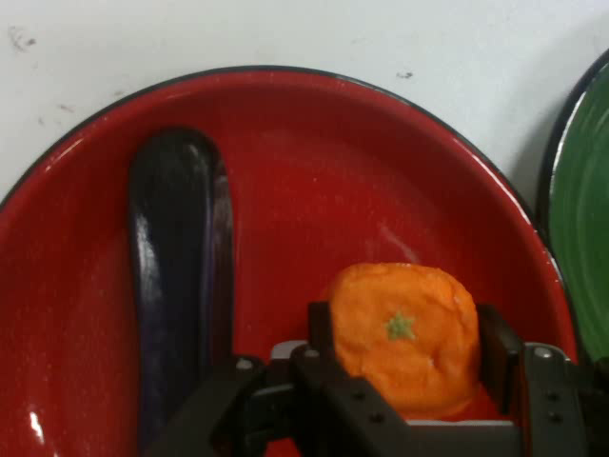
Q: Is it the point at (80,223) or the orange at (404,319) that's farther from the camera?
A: the point at (80,223)
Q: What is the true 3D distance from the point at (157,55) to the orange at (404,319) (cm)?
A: roughly 19.1 cm
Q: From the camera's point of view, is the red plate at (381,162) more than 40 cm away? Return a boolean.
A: false
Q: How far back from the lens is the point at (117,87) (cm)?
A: roughly 28.1 cm
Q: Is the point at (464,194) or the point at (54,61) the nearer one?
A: the point at (464,194)
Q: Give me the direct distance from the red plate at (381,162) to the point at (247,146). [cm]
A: roughly 6.0 cm
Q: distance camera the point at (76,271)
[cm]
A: roughly 25.1 cm
